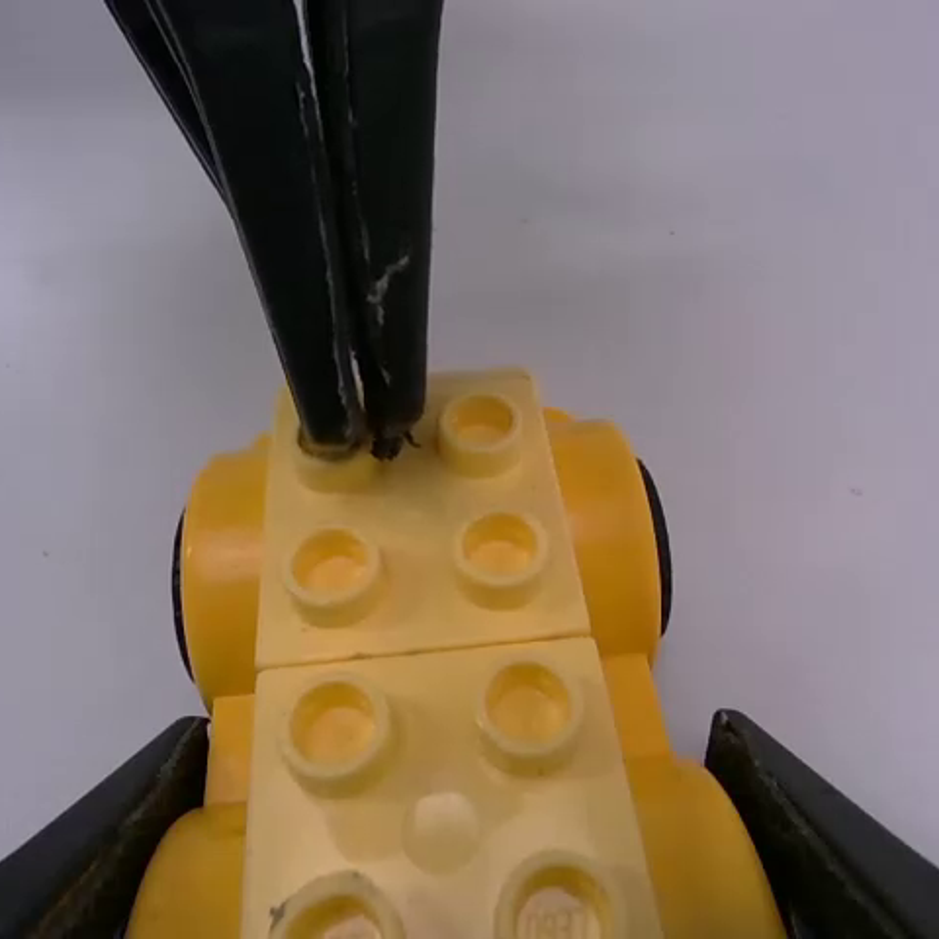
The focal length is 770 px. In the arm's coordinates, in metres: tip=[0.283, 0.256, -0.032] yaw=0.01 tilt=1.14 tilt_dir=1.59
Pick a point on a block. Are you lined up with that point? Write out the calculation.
Block: at (443, 793)
Going straight down, the gripper lands at: (465, 759)
Error right in the picture ≈ -0.001 m
Error up in the picture ≈ -0.012 m
Picture right, in the arm's axes = (cos(yaw), sin(yaw)) = (cos(0.01), sin(0.01)) = (1.000, 0.010)
Picture up, in the arm's axes = (-sin(yaw), cos(yaw)) = (-0.010, 1.000)
Move = error right × picture right + error up × picture up = -0.001 × (1.000, 0.010) + (-0.012) × (-0.010, 1.000) = (-0.001, -0.012) m
New position = tip + move = (0.283, 0.256) + (-0.001, -0.012) = (0.282, 0.244) m
Distance to move = √((-0.001)² + (-0.012)²) = 0.012 m
Lined up (within 0.02 m)? 0.012 < 0.02, so yes
